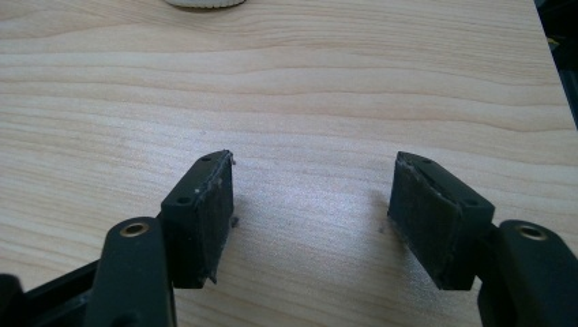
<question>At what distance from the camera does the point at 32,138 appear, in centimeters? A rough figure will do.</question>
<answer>The point at 32,138 sits about 12 centimeters away.</answer>
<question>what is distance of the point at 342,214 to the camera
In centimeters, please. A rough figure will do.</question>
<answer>Roughly 11 centimeters from the viewpoint.</answer>
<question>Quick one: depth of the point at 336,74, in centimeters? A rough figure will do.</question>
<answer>Roughly 14 centimeters.</answer>
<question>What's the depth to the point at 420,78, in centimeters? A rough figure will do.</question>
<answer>About 14 centimeters from the camera.</answer>
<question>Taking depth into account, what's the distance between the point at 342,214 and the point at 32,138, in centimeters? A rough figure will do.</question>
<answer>Roughly 13 centimeters in a straight line.</answer>
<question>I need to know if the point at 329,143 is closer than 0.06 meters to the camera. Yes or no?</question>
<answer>no</answer>
